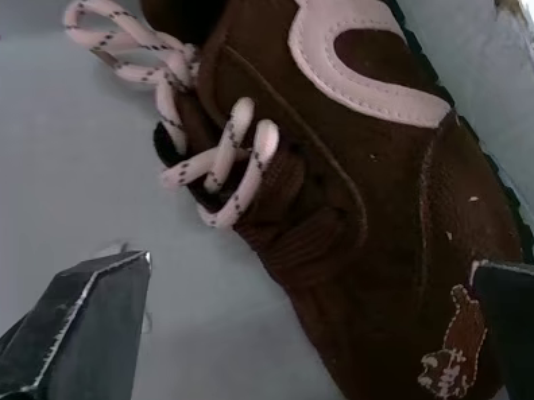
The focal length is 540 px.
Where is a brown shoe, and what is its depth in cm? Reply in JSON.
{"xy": [364, 194], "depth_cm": 13.0}
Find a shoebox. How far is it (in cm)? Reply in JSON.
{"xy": [4, 160], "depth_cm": 15.7}
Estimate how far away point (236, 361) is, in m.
0.15
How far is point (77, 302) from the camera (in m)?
0.07
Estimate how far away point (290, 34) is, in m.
0.14
